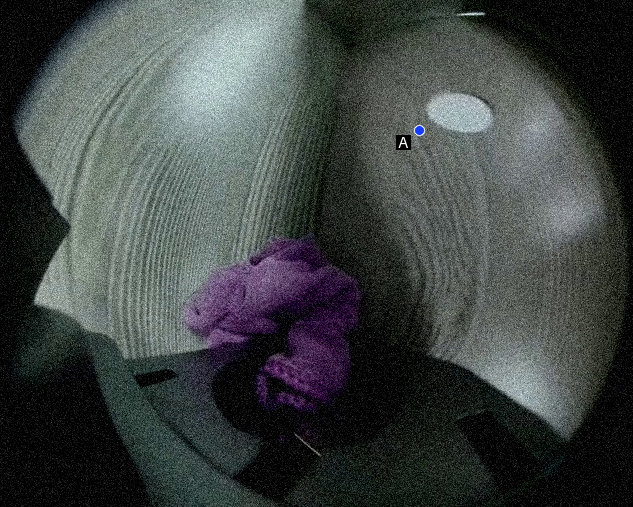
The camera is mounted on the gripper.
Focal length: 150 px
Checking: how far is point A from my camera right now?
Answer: Approximately 8 cm
